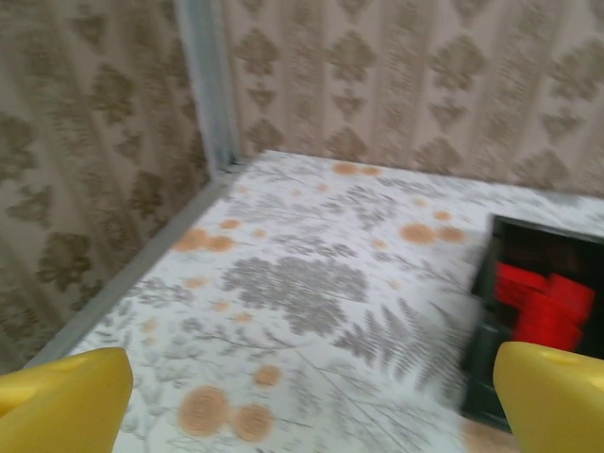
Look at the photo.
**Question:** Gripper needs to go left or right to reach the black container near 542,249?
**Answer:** right

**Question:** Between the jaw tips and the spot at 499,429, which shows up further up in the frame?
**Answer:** the jaw tips

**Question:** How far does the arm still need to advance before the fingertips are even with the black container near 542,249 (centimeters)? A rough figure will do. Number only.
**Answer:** 23

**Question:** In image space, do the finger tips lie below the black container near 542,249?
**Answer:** yes

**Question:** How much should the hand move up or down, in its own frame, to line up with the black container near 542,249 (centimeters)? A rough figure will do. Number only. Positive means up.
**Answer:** -10

